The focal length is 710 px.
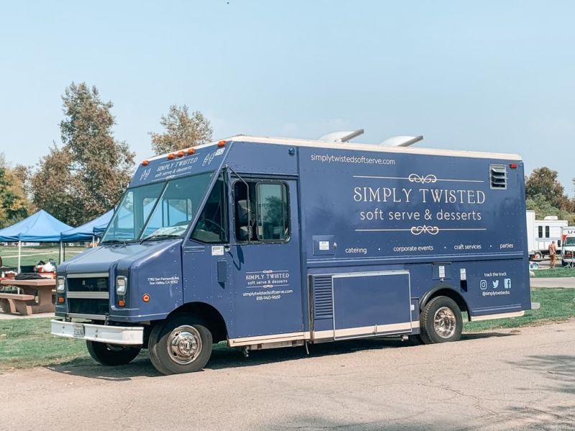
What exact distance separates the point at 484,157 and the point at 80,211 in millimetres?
34673

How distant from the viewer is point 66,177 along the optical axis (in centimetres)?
4319

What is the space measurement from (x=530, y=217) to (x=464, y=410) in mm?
39767

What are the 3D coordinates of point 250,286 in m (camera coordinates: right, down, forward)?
(-0.49, 0.95, 9.49)

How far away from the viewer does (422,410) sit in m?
6.75

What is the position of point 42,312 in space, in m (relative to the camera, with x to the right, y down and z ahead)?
(-6.33, 2.49, 18.34)

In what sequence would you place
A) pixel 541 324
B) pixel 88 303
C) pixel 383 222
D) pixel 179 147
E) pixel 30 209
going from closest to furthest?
pixel 88 303, pixel 383 222, pixel 541 324, pixel 179 147, pixel 30 209

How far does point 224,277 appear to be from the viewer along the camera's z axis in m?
9.26

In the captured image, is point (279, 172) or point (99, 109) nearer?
point (279, 172)

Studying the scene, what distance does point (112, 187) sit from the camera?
1667 inches

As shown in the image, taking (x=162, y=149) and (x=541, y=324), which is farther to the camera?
(x=162, y=149)

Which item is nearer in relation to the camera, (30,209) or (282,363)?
(282,363)

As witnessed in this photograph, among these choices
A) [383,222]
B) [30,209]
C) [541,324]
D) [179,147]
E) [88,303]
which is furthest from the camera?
[30,209]

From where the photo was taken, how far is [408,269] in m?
11.2

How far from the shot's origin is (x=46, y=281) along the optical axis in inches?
694

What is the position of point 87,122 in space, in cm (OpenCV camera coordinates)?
(-1238, -576, 4400)

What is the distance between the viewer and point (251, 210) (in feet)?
31.2

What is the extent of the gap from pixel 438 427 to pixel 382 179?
17.9ft

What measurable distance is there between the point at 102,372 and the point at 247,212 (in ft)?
9.60

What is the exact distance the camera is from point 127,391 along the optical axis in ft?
26.4

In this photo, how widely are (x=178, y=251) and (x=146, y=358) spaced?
111 inches

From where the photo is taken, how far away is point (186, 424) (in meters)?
6.37

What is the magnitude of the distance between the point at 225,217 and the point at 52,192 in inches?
1429
